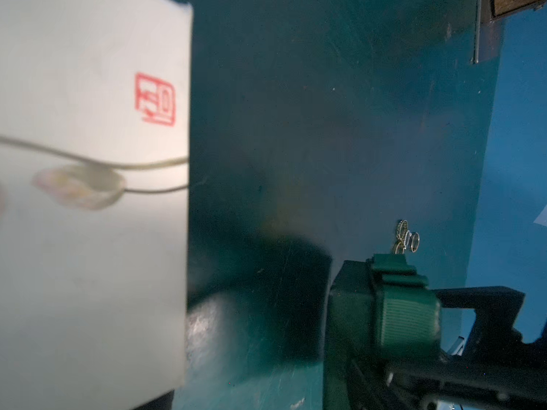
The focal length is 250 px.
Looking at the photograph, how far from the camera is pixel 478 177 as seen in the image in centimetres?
45.0

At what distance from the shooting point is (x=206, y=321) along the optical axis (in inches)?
4.09

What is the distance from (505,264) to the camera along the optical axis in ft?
1.530

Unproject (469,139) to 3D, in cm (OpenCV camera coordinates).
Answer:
(28.5, -8.8, 38.0)

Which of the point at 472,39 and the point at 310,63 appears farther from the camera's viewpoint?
the point at 472,39

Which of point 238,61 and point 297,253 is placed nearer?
point 238,61

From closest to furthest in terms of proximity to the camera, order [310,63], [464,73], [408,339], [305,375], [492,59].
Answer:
[408,339], [310,63], [305,375], [464,73], [492,59]

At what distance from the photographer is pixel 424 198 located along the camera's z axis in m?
0.277

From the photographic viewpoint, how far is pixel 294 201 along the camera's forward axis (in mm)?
135

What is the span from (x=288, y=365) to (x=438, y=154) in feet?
0.886

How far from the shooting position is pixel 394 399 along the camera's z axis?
69 millimetres

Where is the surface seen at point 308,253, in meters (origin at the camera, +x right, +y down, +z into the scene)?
(0.020, 0.028, 0.148)

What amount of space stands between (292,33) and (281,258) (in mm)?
105

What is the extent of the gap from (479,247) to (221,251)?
55.6 cm

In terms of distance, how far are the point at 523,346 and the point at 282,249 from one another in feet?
0.470

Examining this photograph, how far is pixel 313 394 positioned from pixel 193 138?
0.575 feet

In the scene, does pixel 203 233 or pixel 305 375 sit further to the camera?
pixel 305 375

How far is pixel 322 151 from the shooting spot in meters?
0.148

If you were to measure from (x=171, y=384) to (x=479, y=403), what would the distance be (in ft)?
0.354

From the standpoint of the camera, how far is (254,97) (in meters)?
0.111

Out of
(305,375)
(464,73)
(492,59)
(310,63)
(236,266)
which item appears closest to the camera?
(236,266)

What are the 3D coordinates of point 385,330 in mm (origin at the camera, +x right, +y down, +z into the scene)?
(41, 44, 91)

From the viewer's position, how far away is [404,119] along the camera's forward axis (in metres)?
0.219
